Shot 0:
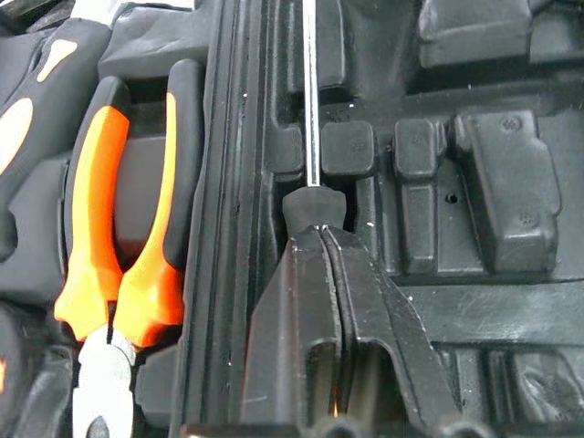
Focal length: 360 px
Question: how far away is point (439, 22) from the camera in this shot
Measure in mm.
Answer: I'd say 120 millimetres.

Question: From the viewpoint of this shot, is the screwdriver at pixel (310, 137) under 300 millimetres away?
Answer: yep

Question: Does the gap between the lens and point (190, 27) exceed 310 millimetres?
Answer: nope

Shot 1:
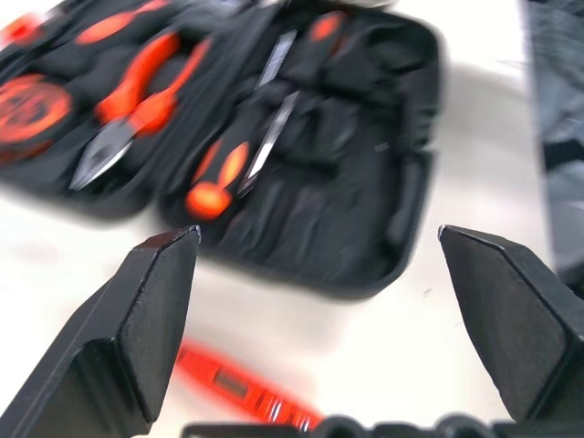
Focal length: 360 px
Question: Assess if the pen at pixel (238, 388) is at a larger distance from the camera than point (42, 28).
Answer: nope

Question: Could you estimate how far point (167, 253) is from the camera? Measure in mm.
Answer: It's roughly 79 millimetres from the lens.

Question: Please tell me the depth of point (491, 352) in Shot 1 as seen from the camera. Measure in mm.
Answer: I'd estimate 78 millimetres.

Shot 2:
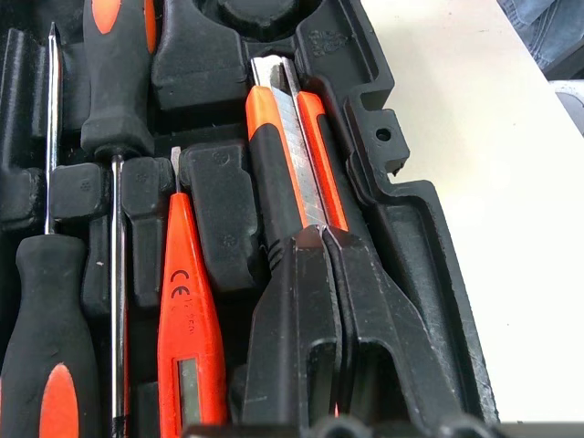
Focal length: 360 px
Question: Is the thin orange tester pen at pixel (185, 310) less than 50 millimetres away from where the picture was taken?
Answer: nope

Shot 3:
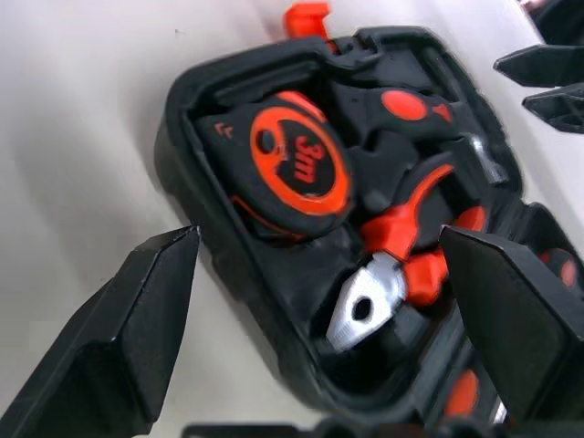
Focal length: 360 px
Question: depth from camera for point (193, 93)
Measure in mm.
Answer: Approximately 124 millimetres.

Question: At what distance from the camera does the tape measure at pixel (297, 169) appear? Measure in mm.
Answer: About 136 millimetres.

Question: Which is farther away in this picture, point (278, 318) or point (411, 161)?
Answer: Point (411, 161) sits farther back.

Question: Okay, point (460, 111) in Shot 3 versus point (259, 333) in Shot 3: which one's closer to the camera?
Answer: I'd say point (259, 333) in Shot 3.

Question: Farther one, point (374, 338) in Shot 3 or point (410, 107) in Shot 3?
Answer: Probably point (410, 107) in Shot 3.

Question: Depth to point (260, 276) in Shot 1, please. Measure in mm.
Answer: 184 millimetres or so.

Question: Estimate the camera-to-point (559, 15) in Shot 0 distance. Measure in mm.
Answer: About 118 millimetres.

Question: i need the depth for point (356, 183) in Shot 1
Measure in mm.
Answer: Close to 227 millimetres.

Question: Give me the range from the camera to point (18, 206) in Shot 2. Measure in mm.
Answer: About 114 millimetres from the camera.

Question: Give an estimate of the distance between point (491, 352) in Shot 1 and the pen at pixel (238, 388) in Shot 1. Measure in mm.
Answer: Approximately 116 millimetres.

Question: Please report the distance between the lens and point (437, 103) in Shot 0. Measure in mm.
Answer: Its depth is about 126 millimetres.

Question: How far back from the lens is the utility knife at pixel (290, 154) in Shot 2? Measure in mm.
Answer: Maybe 118 millimetres.

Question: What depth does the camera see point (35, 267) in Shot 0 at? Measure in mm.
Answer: The depth is 126 millimetres.

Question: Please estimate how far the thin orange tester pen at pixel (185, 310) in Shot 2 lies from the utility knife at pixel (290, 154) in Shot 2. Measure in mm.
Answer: 58 millimetres or so.

